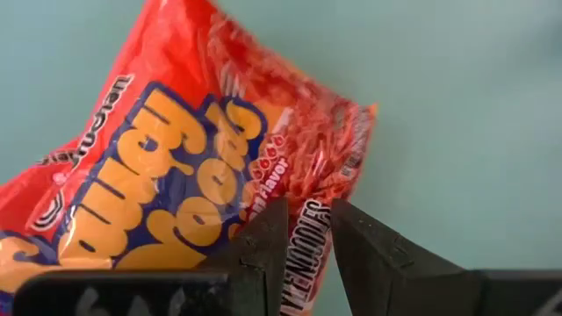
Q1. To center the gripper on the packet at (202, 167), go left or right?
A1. left

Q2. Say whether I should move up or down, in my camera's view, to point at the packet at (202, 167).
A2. up

